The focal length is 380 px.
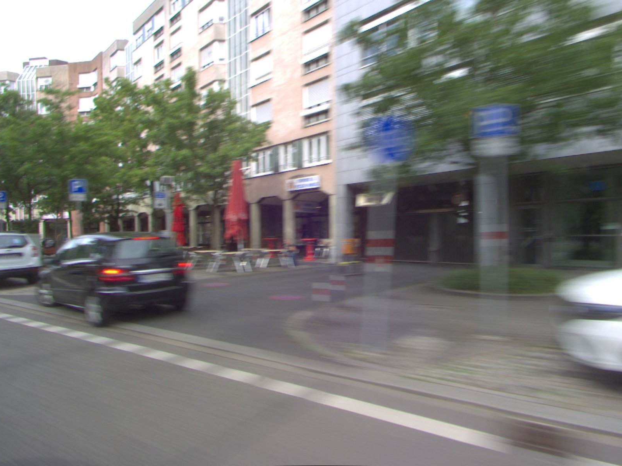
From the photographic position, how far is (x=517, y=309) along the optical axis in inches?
291

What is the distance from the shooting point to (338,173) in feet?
60.8

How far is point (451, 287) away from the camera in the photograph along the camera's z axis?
9.37m

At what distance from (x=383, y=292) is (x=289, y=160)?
14205mm

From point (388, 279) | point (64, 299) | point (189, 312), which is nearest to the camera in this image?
point (189, 312)

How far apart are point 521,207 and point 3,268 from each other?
17866mm

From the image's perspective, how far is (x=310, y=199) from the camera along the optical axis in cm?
2213

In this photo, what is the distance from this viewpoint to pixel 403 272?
578 inches

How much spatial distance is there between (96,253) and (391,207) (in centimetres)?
1661

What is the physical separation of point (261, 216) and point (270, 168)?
480cm

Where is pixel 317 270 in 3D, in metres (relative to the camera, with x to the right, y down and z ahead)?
(0.27, 1.50, 15.68)

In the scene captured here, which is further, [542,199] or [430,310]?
[542,199]

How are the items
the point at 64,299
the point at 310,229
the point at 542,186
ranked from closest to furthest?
the point at 64,299 → the point at 542,186 → the point at 310,229

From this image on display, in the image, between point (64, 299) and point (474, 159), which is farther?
point (474, 159)

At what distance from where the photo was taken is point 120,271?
21.5ft

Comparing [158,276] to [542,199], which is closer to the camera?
[158,276]

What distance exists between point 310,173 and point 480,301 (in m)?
13.3

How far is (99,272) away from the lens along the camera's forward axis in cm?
654

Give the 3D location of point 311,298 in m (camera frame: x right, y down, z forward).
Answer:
(0.03, 1.53, 9.18)

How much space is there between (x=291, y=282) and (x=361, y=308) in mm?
4422

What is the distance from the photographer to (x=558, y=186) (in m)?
14.4

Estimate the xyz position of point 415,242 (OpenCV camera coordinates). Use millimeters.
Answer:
(5228, 472, 18921)

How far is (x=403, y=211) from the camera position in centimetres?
1926
